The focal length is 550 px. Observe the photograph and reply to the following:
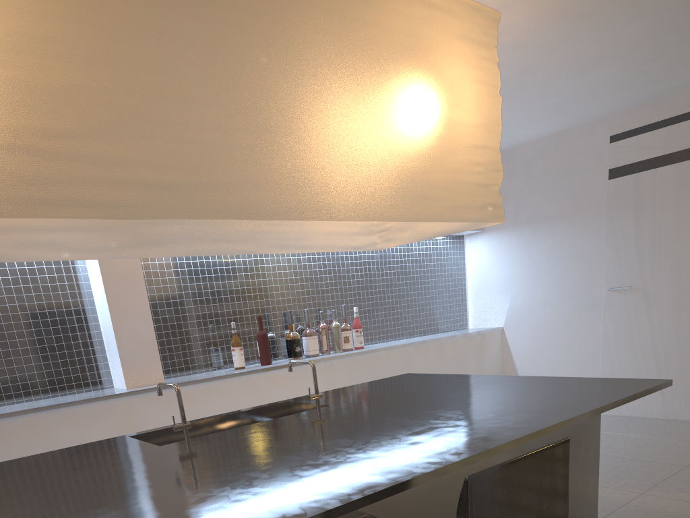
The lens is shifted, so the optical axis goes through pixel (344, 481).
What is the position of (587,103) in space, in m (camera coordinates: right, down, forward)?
(0.90, -1.41, 2.07)

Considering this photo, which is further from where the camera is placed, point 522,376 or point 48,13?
point 522,376

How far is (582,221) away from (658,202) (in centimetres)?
31

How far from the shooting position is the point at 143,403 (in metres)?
1.78

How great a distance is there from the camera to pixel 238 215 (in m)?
0.89

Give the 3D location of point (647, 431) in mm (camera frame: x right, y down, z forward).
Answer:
(1218, -204, 2230)

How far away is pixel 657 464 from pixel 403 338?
134 cm

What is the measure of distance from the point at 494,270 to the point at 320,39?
6.84 ft

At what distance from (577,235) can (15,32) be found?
236cm

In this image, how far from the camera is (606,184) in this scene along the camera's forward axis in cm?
232

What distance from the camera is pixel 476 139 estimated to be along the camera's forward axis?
121cm

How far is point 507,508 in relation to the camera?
0.64m

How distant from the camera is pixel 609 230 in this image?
2352 mm

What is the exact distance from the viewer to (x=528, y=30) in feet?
4.68

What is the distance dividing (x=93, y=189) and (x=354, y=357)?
159cm

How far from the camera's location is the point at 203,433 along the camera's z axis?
1383 millimetres

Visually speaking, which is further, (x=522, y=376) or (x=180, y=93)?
(x=522, y=376)

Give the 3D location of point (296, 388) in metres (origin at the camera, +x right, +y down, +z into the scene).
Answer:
(-0.19, -0.36, 2.14)

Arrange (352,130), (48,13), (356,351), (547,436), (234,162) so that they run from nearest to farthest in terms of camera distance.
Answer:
(48,13)
(234,162)
(352,130)
(547,436)
(356,351)

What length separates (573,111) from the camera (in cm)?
214

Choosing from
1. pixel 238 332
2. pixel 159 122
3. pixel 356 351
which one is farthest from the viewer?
pixel 356 351

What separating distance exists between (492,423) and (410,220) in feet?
1.52

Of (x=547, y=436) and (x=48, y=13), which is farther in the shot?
(x=547, y=436)
